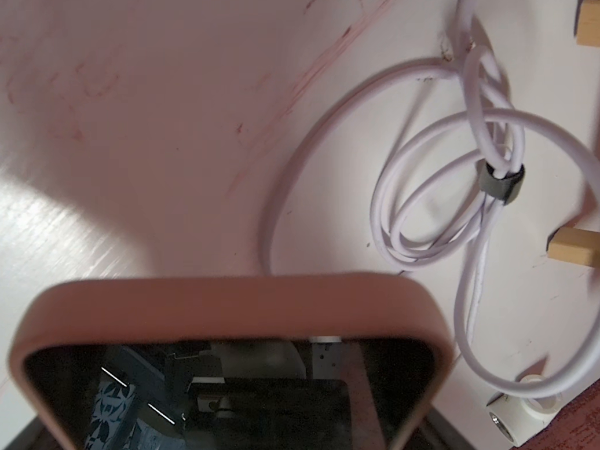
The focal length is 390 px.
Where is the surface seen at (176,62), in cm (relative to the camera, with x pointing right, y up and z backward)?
(-3.4, 4.1, -9.8)

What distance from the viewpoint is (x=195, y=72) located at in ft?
0.336

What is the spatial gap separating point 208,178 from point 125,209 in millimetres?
28

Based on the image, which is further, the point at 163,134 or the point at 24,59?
the point at 163,134

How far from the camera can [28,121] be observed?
0.087 m

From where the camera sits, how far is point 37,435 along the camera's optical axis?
73 millimetres

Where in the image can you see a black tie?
(498, 183)

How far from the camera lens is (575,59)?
0.614ft

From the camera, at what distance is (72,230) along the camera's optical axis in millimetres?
110

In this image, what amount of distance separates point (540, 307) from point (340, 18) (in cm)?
32.2

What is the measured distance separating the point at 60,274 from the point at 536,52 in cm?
19.8

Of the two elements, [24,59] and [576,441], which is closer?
[24,59]

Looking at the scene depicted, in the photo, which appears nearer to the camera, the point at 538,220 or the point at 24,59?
the point at 24,59

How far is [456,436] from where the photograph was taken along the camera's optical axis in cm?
8.6

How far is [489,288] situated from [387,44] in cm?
20.5

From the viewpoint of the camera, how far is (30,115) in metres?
0.087

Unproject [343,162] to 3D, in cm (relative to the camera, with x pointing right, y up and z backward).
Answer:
(1.5, 2.3, -15.2)

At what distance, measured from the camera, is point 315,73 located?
12.4cm
